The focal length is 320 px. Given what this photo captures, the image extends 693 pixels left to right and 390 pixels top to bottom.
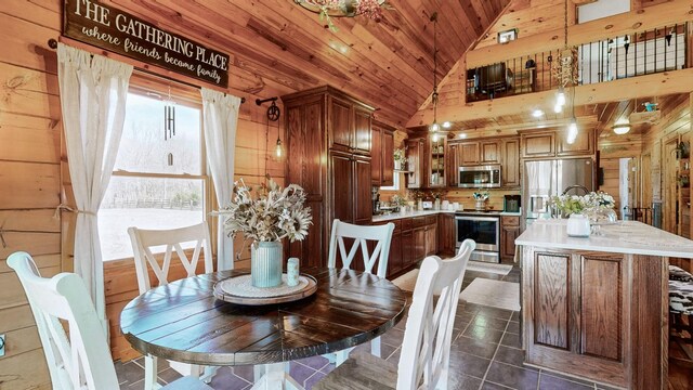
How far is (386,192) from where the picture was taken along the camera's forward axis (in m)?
5.92

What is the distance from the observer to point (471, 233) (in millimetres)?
5957

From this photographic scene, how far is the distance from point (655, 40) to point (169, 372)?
7.04 metres

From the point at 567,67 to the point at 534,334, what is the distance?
14.1 feet

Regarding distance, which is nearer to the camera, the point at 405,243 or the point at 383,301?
the point at 383,301

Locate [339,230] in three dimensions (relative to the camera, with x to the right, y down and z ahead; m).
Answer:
(-0.05, 0.27, 2.46)

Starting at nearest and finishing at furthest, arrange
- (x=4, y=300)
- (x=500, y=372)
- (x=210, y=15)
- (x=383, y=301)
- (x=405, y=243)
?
(x=383, y=301) → (x=4, y=300) → (x=500, y=372) → (x=210, y=15) → (x=405, y=243)

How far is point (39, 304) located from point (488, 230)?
6.00 metres

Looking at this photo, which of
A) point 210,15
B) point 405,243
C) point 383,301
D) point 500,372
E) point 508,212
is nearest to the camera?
point 383,301

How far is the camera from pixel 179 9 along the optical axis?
8.30ft

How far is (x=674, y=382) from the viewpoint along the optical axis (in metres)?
2.14

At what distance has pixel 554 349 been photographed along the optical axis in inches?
90.0

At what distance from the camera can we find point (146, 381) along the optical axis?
1.66 meters

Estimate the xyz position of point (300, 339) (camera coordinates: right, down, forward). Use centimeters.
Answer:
(-15, 48, 105)

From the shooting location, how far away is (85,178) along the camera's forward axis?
2072mm

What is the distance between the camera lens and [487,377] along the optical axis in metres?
2.20

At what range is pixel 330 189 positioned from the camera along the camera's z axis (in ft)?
10.9

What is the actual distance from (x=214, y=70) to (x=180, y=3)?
0.54 meters

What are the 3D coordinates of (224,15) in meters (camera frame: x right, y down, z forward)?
(-1.06, -1.57, 2.78)

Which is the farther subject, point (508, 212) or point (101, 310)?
point (508, 212)

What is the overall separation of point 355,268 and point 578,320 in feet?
7.37

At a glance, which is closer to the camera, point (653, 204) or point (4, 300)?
point (4, 300)

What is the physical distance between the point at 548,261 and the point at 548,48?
421 centimetres
